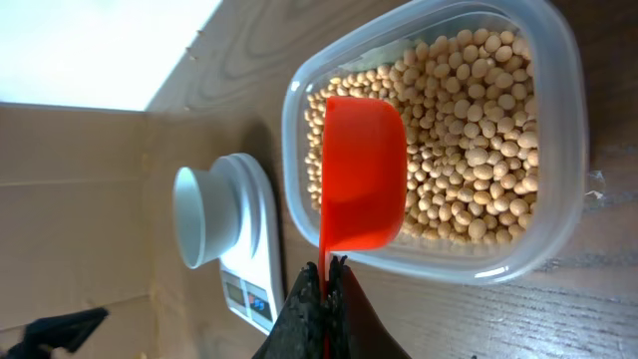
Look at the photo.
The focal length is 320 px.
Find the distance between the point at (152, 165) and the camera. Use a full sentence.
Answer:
Looking through the camera, the point at (152, 165) is about 100.3 cm away.
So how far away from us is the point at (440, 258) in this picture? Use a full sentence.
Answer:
From the lens, the point at (440, 258) is about 13.4 cm away.
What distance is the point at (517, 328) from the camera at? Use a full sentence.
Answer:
The camera is separated from the point at (517, 328) by 17.6 cm.
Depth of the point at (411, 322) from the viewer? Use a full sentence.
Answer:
The point at (411, 322) appears at a camera distance of 23.4 cm.
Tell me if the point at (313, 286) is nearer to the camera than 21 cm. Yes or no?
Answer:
Yes.
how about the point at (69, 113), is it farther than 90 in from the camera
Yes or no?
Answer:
No.
